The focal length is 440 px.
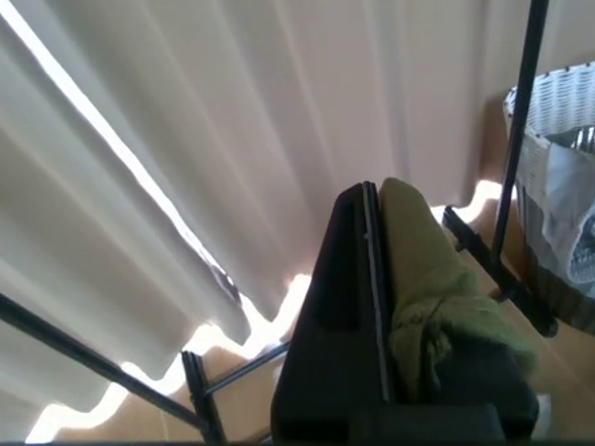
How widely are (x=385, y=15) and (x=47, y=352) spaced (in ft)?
2.864

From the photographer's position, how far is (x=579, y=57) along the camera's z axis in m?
0.844

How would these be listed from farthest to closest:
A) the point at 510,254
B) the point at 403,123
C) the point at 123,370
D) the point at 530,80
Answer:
the point at 510,254, the point at 403,123, the point at 123,370, the point at 530,80

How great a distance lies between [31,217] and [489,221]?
37.15 inches

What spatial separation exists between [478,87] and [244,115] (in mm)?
466

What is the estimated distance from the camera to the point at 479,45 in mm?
739

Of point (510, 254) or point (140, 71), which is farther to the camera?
point (510, 254)

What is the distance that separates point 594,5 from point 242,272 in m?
0.865

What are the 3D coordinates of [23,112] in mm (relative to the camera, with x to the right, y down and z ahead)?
(-319, -130, 540)

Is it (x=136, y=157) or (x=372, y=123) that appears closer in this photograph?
(x=136, y=157)

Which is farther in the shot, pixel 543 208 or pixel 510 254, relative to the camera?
pixel 510 254

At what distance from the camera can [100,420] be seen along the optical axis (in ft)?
3.418

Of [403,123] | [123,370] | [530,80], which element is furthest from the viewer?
[403,123]

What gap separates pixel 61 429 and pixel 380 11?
3.643ft

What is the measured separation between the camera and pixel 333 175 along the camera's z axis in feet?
2.821

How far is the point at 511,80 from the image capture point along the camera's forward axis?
0.826 meters

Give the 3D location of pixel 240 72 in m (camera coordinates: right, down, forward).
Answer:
(-0.077, -0.206, 0.600)

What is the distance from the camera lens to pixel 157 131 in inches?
24.55

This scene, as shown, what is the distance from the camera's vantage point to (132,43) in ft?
1.817

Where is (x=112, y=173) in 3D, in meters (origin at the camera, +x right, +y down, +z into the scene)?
(-0.253, -0.069, 0.626)

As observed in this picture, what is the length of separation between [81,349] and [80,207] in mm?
231

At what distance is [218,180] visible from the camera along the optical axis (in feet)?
2.475

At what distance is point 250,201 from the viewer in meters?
0.822
